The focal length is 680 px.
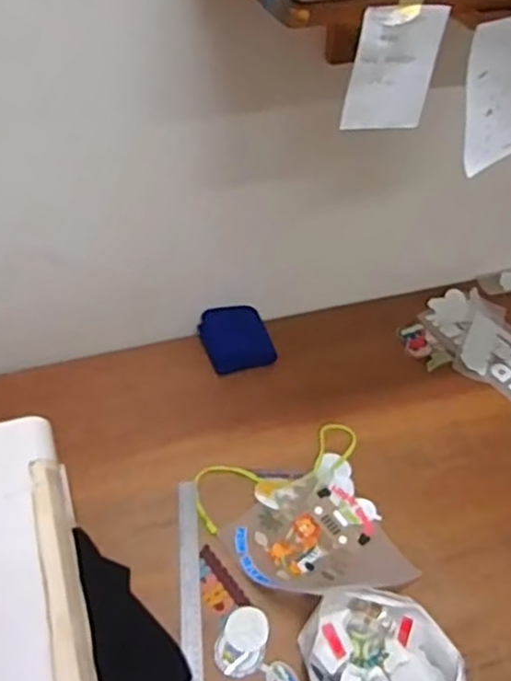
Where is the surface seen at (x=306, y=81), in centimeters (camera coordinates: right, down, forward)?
(7.4, -38.0, 100.0)

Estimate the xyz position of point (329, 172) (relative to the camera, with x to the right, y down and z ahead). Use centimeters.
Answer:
(11.7, -26.9, 109.2)

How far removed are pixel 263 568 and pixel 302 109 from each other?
26.06 inches

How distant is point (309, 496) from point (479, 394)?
0.355 m

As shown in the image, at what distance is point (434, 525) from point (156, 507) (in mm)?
391

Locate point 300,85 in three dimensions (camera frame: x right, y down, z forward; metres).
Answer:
(0.066, -0.376, 1.004)

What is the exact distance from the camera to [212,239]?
1127mm

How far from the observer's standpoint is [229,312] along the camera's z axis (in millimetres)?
1178

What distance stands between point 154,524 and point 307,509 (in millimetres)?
216

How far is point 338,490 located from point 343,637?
0.214 meters

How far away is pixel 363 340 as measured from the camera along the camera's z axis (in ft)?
3.928

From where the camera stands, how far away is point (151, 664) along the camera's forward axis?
814mm

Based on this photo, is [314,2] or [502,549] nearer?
[314,2]

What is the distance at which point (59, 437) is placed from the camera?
100.3 cm

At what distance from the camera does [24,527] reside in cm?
72.6

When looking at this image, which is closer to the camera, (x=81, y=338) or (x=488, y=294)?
(x=81, y=338)

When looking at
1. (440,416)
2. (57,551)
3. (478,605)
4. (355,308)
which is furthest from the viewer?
(355,308)

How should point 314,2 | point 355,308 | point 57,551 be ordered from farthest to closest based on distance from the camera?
point 355,308 → point 57,551 → point 314,2

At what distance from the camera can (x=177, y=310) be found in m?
1.177

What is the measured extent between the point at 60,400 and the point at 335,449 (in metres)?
0.438

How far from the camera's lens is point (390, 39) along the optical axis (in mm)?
576

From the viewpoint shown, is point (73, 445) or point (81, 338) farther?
point (81, 338)

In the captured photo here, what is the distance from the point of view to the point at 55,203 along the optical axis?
1.014 metres
